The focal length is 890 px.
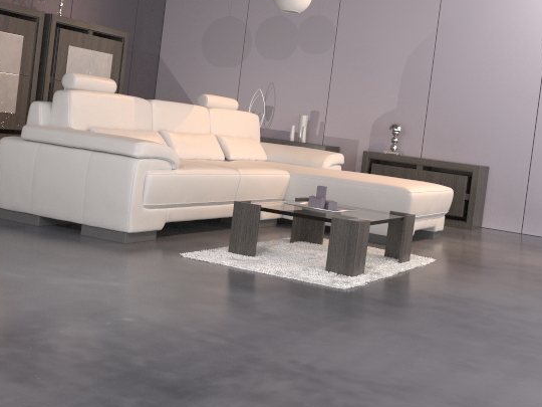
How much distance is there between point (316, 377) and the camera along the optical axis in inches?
101

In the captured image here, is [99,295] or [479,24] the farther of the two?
[479,24]

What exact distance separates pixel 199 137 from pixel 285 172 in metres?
0.64

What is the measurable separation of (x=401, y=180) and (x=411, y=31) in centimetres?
241

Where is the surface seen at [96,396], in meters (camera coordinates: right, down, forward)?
(-0.42, 0.46, 2.19)

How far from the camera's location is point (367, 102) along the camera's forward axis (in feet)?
27.6

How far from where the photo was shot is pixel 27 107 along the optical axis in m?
7.25

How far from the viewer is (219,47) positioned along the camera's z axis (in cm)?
912

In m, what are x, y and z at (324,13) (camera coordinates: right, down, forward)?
(0.52, -1.85, 8.58)

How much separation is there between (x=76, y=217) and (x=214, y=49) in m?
4.77

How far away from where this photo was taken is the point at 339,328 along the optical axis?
324 centimetres

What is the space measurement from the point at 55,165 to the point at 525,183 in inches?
179

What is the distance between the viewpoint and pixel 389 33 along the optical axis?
830 cm

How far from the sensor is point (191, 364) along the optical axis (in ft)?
8.38

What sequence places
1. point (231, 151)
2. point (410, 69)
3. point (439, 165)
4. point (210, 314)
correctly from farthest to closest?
point (410, 69) > point (439, 165) > point (231, 151) > point (210, 314)

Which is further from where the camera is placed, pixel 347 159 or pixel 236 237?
pixel 347 159

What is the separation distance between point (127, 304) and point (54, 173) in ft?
5.69

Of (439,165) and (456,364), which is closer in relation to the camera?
(456,364)

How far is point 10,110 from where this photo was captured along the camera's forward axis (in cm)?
703

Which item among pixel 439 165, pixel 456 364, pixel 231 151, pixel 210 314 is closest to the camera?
pixel 456 364

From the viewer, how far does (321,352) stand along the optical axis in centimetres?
286

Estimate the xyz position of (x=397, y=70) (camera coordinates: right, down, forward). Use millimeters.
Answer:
(1194, -1246, 8275)

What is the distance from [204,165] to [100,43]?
304 cm
